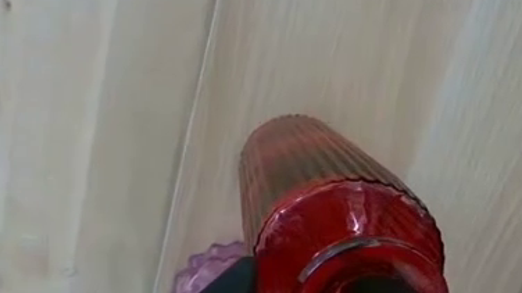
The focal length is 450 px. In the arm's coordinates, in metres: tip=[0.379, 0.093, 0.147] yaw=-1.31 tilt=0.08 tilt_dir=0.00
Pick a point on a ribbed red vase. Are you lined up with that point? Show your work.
Ribbed red vase: pixel (331, 210)
Spot straight below the gripper: (305, 277)
Offset right in the picture: about 0.005 m
Offset up in the picture: about 0.018 m
Picture right, in the arm's axes = (cos(yaw), sin(yaw)) = (cos(-1.31), sin(-1.31)) = (0.258, -0.966)
Picture up, in the arm's axes = (-sin(yaw), cos(yaw)) = (0.966, 0.258)
Move = offset right * picture right + offset up * picture up = 0.005 * (0.258, -0.966) + 0.018 * (0.966, 0.258) = (0.019, 0.000) m
New position = tip + move = (0.379, 0.093) + (0.019, 0.000) = (0.398, 0.093) m
Distance to move = sqrt(0.019^2 + 0.000^2) = 0.019 m
Lined up (within 0.02 m)? 0.019 < 0.02, so yes
